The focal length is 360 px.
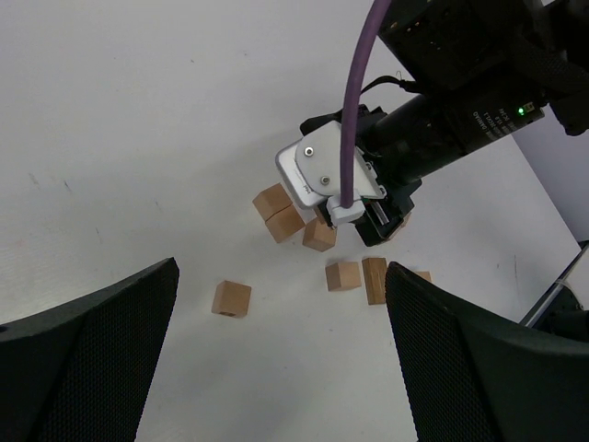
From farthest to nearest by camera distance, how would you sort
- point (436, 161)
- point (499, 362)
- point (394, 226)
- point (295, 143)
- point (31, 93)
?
point (31, 93) → point (394, 226) → point (436, 161) → point (295, 143) → point (499, 362)

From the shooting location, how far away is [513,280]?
1.994 ft

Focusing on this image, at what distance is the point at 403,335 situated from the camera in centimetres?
12.2

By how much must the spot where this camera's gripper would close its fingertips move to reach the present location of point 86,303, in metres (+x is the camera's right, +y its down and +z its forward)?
(-0.050, 0.004, -0.053)

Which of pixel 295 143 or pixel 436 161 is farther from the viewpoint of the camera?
pixel 436 161

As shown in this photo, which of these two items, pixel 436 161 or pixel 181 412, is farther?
pixel 181 412

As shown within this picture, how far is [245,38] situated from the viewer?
20.35 inches

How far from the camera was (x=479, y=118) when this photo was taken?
23.0cm

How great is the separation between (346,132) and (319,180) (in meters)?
0.04

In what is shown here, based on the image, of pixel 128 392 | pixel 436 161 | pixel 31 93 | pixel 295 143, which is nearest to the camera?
pixel 128 392

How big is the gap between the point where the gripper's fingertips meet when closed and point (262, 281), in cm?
26.7

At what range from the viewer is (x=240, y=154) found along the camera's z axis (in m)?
0.45

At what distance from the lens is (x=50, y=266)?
324 millimetres

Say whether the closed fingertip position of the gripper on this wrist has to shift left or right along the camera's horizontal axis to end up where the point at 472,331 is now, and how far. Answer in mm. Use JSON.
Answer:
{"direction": "right", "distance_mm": 45}

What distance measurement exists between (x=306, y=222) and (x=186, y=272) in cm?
15.8

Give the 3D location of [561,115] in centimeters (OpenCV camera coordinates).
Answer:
(15.2, -6.1, 20.2)

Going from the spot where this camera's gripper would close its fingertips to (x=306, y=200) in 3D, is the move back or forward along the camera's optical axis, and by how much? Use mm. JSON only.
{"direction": "forward", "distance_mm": 69}

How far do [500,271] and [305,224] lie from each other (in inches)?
14.65

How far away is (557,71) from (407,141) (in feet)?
0.30

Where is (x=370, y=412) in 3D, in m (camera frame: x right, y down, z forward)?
(0.090, 0.221, 0.416)

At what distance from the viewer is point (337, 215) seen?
20.6 cm

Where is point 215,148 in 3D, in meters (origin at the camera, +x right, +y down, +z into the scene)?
(-0.094, -0.091, 0.438)

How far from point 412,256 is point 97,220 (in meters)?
0.41

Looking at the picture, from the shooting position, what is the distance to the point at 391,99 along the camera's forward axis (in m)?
0.62

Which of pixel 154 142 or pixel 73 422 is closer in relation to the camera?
pixel 73 422

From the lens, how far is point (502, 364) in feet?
0.21

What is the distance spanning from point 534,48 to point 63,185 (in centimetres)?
39.2
